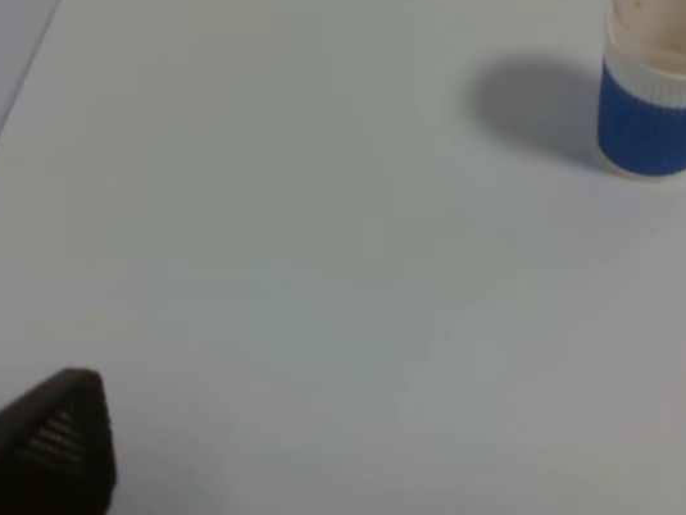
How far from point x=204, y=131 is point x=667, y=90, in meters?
Looks like 0.268 m.
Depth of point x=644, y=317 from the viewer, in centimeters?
About 39.5 cm.
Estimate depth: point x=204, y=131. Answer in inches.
19.2 in.
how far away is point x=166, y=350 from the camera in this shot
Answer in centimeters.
It's about 41.2 cm away.
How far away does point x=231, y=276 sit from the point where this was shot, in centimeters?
It's roughly 43.2 cm from the lens.
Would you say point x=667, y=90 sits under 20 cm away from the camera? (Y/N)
N
